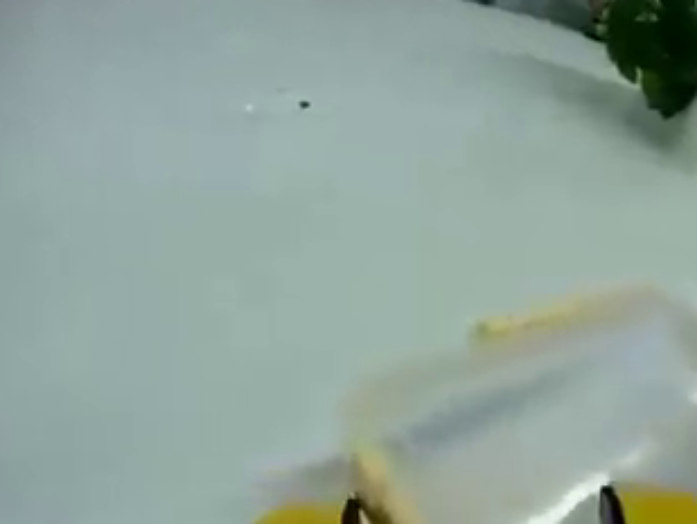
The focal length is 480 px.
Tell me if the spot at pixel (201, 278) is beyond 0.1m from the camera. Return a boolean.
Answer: True
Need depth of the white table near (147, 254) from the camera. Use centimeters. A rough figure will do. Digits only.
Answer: 25
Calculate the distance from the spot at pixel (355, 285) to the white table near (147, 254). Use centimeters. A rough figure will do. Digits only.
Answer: 12
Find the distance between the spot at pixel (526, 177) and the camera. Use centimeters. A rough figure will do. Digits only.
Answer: 39
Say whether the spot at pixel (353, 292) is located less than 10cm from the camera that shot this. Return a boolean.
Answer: False
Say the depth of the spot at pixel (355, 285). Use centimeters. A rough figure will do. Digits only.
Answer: 26
